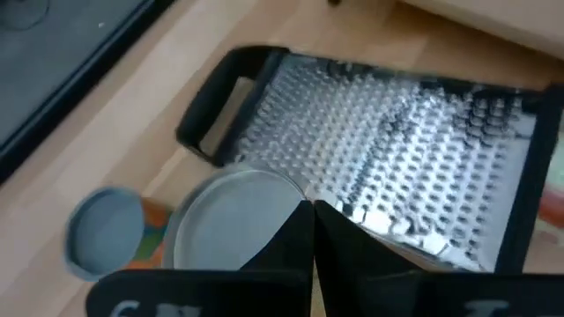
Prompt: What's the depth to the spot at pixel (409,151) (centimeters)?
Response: around 16.4 cm

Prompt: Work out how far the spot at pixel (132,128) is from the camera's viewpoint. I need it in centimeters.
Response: around 29.5 cm

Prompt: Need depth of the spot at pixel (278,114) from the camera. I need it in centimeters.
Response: around 20.2 cm

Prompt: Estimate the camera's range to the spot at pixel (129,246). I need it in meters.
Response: around 0.190 m

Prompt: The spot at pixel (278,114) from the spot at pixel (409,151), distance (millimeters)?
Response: around 90 mm

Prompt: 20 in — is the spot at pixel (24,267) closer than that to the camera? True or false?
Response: true

